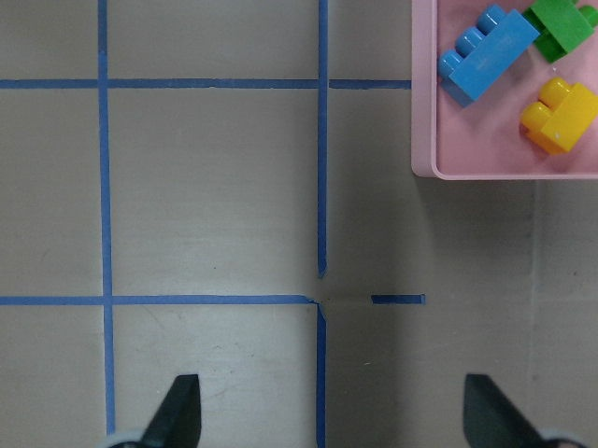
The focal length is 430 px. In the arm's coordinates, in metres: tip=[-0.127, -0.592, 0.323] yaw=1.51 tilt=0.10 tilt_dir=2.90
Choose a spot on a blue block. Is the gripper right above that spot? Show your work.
Blue block: pixel (489, 49)
Going straight down, the gripper lands at: (309, 273)
Offset right in the image ≈ 0.184 m
Offset up in the image ≈ 0.231 m
Image right, in the arm's axes = (cos(yaw), sin(yaw)) = (cos(1.51), sin(1.51)) = (0.061, 0.998)
Image up, in the arm's axes = (-sin(yaw), cos(yaw)) = (-0.998, 0.061)
Move = offset right * image right + offset up * image up = 0.184 * (0.061, 0.998) + 0.231 * (-0.998, 0.061) = (-0.219, 0.198) m
New position = tip + move = (-0.127, -0.592) + (-0.219, 0.198) = (-0.346, -0.394) m
Length of the move = sqrt((-0.219)^2 + 0.198^2) = 0.295 m
Lined up (within 0.02 m)? 0.295 >= 0.02, so no
